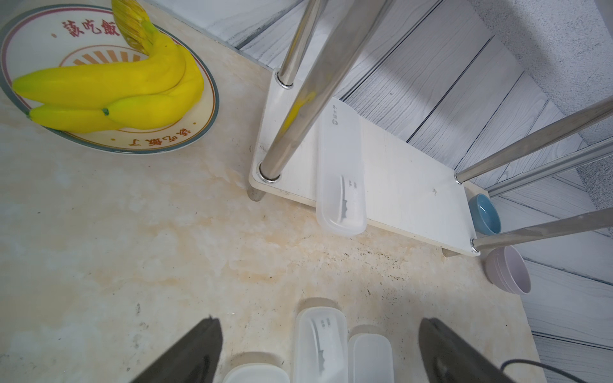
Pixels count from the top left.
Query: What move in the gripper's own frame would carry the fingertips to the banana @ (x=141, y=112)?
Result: It's 178 millimeters to the left, 67 millimeters up and 174 millimeters forward.
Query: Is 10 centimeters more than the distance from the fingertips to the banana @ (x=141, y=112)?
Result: No
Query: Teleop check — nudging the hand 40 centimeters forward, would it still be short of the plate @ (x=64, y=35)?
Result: No
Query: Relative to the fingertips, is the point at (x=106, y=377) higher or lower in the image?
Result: The point at (x=106, y=377) is lower in the image.
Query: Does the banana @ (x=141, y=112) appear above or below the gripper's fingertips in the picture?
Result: The banana @ (x=141, y=112) appears above the gripper's fingertips in the picture.
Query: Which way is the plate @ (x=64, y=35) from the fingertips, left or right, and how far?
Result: Best guess: 286 millimeters to the left.
